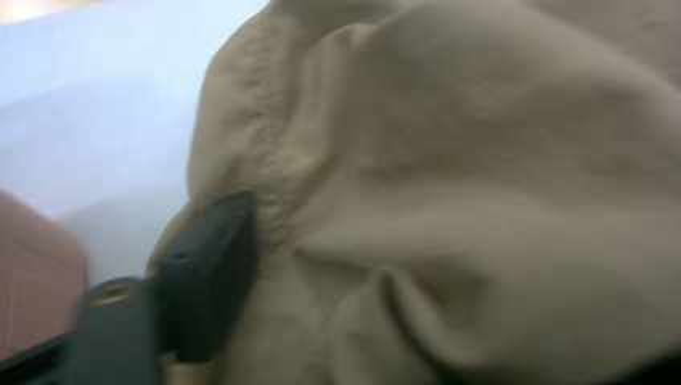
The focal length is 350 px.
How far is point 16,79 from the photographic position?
188mm

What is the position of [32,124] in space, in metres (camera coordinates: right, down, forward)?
(-0.153, -0.034, 0.172)

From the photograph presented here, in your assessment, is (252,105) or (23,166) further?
(23,166)

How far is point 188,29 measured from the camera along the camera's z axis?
202mm

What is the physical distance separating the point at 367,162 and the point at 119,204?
4.27 inches

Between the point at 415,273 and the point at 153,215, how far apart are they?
0.112m

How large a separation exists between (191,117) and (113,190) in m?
0.048

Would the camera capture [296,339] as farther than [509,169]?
No

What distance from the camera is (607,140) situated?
0.418 feet

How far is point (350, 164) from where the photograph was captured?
12.6cm

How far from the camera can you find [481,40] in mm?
128

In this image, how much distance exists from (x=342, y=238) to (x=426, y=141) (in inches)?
1.91

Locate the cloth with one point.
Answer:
[450,199]

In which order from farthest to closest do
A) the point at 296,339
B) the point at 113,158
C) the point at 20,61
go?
the point at 20,61 > the point at 113,158 > the point at 296,339

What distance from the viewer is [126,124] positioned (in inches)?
6.69

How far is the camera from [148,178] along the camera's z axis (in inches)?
6.08

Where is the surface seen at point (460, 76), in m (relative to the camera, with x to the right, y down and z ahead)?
(0.044, -0.043, 0.127)

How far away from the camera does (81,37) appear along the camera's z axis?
20.3 cm
